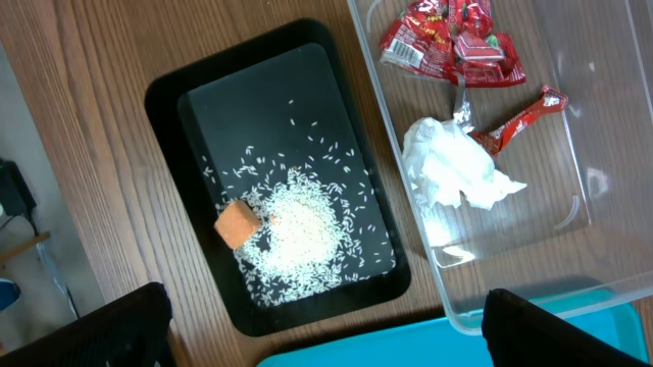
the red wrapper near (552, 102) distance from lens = 11.7 in.
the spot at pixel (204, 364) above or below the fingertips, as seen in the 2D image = Below.
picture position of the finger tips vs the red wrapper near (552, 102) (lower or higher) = Lower.
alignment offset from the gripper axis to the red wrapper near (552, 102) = Right 8.0 in, up 0.3 in.
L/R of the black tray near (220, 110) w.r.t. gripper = Left.
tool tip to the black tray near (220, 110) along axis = 10.5 in.
